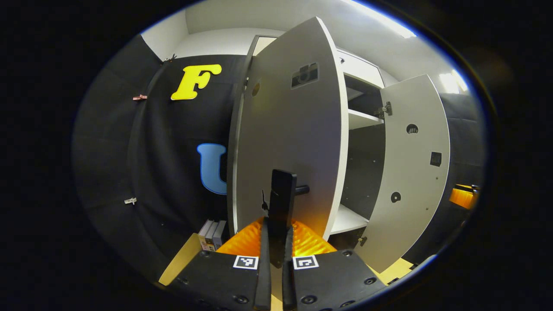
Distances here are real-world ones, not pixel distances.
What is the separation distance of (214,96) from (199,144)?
0.30 m

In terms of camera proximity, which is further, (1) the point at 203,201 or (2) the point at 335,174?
(1) the point at 203,201

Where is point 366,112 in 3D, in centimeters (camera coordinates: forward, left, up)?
(45.3, -37.8, 21.2)

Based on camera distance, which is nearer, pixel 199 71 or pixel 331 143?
pixel 331 143

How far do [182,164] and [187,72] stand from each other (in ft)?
2.02

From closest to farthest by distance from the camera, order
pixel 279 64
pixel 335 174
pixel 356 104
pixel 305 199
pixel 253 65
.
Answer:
pixel 335 174 → pixel 305 199 → pixel 279 64 → pixel 253 65 → pixel 356 104

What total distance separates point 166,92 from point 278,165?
0.84 m

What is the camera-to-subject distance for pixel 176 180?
0.58 meters

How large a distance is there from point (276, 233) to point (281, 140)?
0.12 m

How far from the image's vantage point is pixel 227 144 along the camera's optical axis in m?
0.64

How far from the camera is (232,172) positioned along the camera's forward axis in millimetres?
304

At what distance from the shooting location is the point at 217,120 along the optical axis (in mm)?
624

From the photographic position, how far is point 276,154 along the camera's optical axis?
0.602 feet

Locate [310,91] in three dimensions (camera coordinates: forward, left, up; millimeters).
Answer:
(136, -40, 84)

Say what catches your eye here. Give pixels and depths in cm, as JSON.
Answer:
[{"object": "double-door shoe cabinet", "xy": [360, 160], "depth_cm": 51.1}]

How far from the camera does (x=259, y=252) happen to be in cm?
7.1

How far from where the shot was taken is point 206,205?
63.2cm

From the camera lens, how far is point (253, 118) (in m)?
0.25
